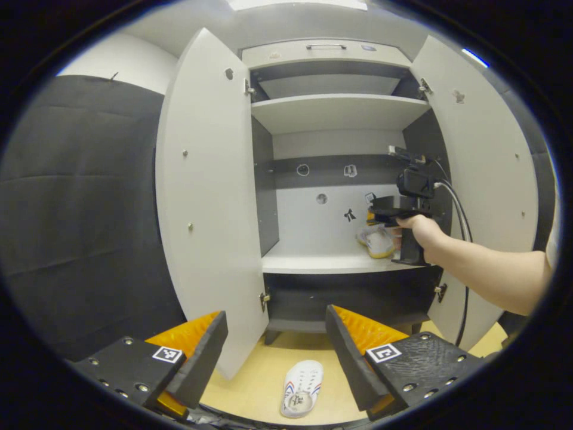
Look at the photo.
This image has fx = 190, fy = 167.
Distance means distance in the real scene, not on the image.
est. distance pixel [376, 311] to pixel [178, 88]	71.5 cm.
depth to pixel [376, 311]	45.5 cm.
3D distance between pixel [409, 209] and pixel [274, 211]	46.2 cm.
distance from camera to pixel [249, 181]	39.2 cm.
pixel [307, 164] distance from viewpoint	65.8 cm.
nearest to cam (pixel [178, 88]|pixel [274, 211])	Pixel [178, 88].
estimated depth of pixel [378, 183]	61.8 cm.
